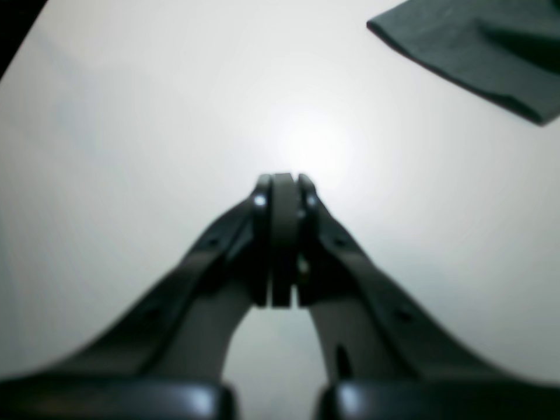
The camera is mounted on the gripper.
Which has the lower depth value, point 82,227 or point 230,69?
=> point 82,227
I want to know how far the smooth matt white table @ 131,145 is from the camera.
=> 28.4 cm
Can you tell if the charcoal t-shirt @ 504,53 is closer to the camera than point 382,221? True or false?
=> false
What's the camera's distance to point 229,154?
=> 26.3 cm
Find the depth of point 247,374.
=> 19.5 cm
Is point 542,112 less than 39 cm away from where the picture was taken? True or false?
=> true
